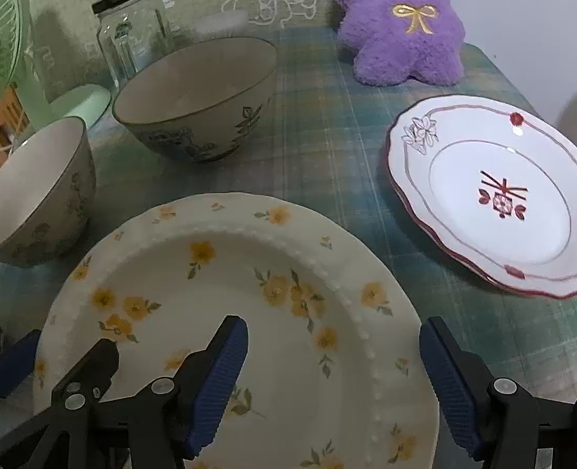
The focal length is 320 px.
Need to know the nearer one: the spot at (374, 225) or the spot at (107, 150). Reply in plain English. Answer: The spot at (374, 225) is nearer the lens.
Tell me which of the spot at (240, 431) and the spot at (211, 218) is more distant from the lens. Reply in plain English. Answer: The farther one is the spot at (211, 218).
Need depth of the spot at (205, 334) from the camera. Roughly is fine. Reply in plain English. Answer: Approximately 155 millimeters.
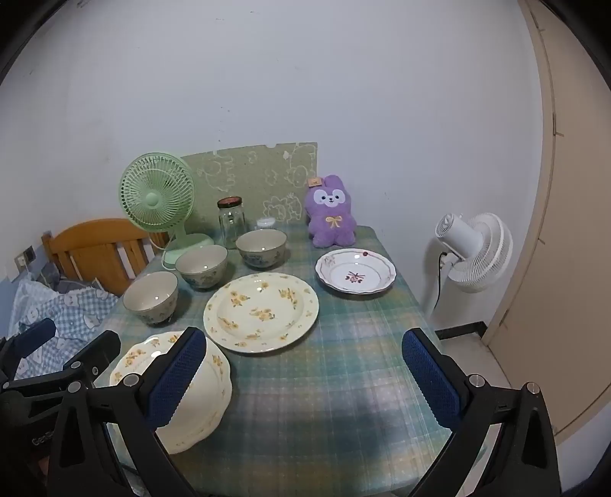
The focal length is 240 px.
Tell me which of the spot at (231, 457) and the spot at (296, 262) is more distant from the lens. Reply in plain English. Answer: The farther one is the spot at (296, 262).
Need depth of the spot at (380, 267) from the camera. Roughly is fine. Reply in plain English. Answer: Approximately 520 millimeters.
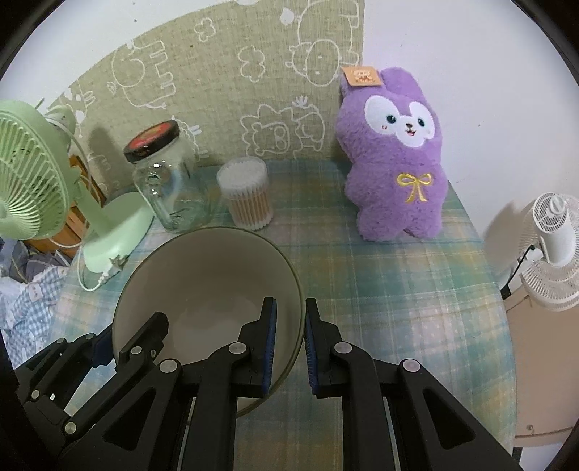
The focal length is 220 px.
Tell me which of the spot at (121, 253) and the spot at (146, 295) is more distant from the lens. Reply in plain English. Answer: The farther one is the spot at (121, 253).
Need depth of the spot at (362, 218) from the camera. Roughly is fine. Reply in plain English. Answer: Approximately 244 millimeters.
